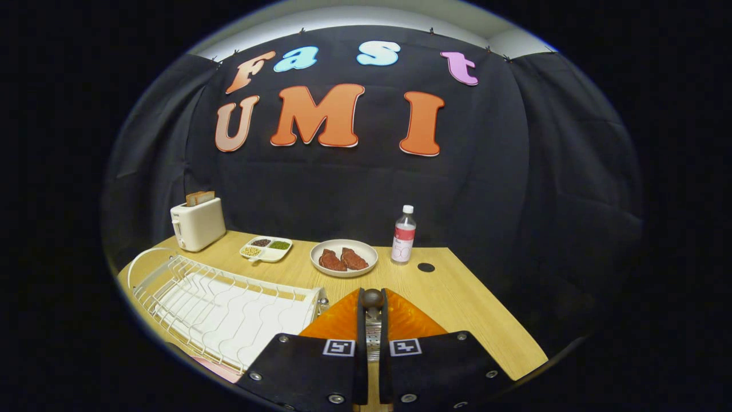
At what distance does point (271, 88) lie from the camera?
52.4 cm

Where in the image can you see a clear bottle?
(403, 235)

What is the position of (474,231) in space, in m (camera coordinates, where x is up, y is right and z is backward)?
(-0.084, 0.416, -0.667)

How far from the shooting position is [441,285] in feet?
1.313

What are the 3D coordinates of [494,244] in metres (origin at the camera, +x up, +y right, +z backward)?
(-0.153, 0.533, -0.674)

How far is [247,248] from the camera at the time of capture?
1.528 ft

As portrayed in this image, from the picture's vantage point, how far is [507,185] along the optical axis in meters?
0.614

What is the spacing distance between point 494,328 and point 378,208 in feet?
1.769

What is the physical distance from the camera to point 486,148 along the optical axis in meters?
0.584

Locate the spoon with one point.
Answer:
(373, 296)

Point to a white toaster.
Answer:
[197,224]

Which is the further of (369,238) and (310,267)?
(369,238)

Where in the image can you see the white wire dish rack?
[220, 306]

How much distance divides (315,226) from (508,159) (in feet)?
2.719

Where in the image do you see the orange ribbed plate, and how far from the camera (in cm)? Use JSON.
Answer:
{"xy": [338, 321], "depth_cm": 9.3}

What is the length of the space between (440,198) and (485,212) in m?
0.209

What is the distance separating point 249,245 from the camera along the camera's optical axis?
47.9 cm

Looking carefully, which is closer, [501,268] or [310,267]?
[310,267]

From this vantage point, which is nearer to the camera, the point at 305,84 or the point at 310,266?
the point at 310,266

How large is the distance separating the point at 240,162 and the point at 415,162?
68.2 cm

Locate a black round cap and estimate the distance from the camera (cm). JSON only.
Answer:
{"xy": [426, 267], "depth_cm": 48.6}

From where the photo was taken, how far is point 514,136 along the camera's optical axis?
559 millimetres

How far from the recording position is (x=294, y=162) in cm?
60.0
